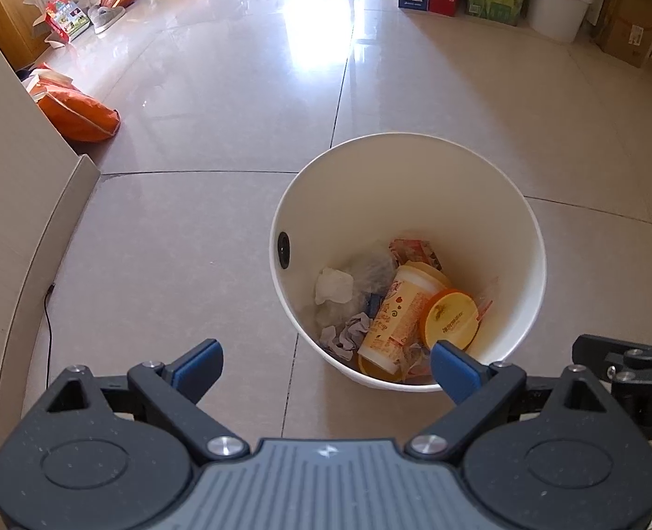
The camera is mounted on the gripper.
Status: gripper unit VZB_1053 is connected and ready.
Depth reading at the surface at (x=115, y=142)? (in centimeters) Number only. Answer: 75.7
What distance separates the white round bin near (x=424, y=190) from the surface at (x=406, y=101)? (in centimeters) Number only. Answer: 47.5
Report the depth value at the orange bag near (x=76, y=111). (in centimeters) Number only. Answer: 61.7
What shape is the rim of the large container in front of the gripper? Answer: The rim is round.
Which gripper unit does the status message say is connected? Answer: VZB_1053
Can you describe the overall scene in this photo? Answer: A gripper with blue-tipped fingers is held above a shiny tiled floor, facing an open bin with some rubbish inside. Bags, boxes and other items sit around the edges of the room, and light reflects off the tiles.
